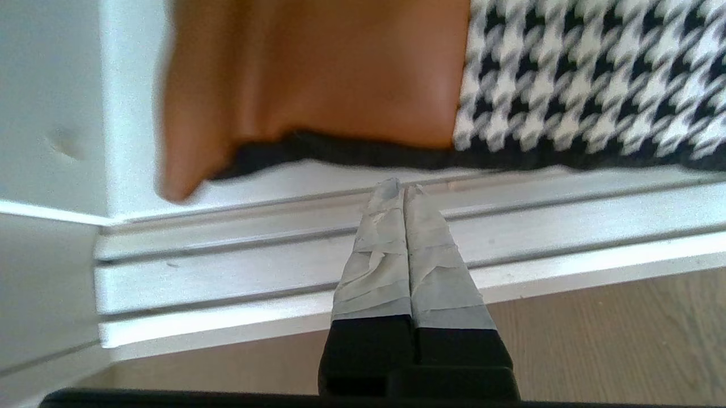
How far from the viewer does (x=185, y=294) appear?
286 mm

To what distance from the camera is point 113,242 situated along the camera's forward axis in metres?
0.276

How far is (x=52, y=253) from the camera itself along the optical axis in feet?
0.734

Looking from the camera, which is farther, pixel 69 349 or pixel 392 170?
pixel 392 170

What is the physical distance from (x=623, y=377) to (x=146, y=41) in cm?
52.8

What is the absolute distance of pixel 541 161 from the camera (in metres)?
0.237

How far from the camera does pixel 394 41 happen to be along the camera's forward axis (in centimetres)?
19.8

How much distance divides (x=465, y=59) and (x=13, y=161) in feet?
0.795

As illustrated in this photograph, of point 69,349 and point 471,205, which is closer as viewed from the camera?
point 69,349

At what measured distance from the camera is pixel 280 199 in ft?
0.983

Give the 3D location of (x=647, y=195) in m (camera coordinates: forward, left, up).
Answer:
(0.317, -0.245, 0.011)

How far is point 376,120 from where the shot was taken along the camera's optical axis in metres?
0.218

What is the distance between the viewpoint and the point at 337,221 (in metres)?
0.299

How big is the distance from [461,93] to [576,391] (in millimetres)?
323

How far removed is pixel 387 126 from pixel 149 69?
0.681 ft

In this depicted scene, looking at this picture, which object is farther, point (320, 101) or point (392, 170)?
point (392, 170)

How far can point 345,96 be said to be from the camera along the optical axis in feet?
0.689

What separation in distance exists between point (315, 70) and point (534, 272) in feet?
0.767

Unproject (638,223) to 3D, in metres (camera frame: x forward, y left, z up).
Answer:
(0.313, -0.235, -0.014)

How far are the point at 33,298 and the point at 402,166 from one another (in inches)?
9.42

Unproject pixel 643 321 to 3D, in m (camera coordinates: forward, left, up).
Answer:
(0.370, -0.283, -0.115)
